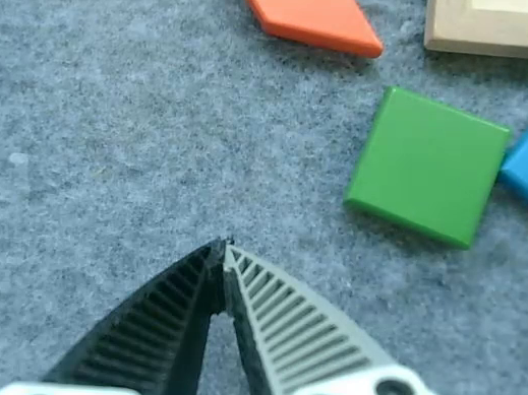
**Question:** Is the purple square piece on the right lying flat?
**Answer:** It's lying flat, but it's green, not purple

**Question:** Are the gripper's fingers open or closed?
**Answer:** Closed, tips together

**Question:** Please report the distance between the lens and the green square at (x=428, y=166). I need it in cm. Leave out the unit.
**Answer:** 12.4

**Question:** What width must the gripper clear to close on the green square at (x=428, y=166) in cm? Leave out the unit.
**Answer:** 3.5

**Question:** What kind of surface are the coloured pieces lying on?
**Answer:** Grey felt-like fabric

